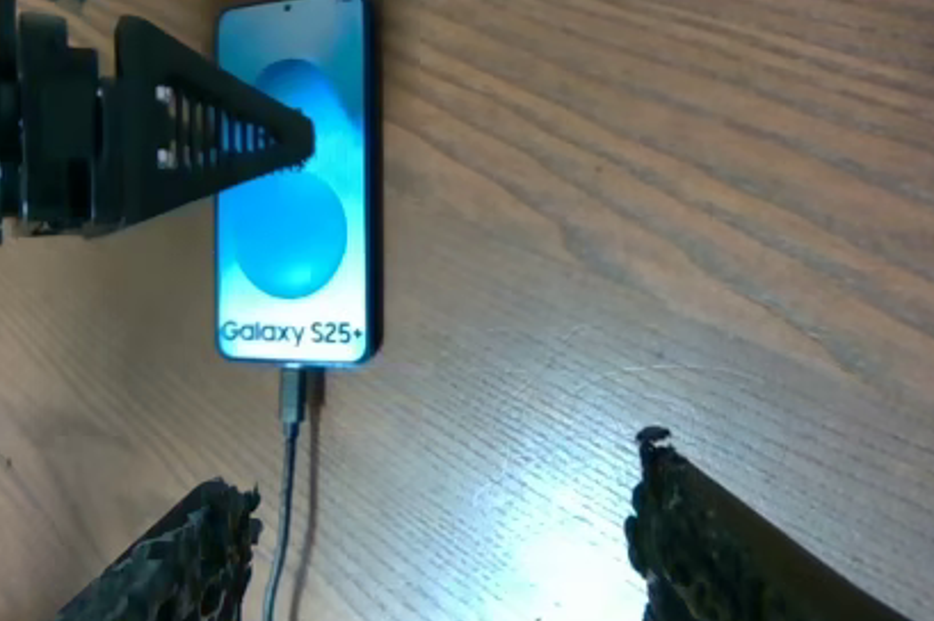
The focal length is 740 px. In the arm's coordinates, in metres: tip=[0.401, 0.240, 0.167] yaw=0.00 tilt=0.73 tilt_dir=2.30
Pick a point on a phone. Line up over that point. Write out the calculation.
Phone: pixel (295, 42)
Where the gripper would land: (688, 409)
Gap right in the picture ~ -0.153 m
Gap up in the picture ~ 0.148 m
Picture right, in the arm's axes = (cos(yaw), sin(yaw)) = (cos(0.00), sin(0.00)) = (1.000, 0.000)
Picture up, in the arm's axes = (-sin(yaw), cos(yaw)) = (0.000, 1.000)
Move = gap right * picture right + gap up * picture up = -0.153 * (1.000, 0.000) + 0.148 * (0.000, 1.000) = (-0.153, 0.148) m
Goal = tip + move = (0.401, 0.240) + (-0.153, 0.148) = (0.248, 0.388) m
Distance to move = sqrt((-0.153)**2 + 0.148**2) = 0.213 m
Lined up already (within 0.02 m)? 0.213 >= 0.02, so no
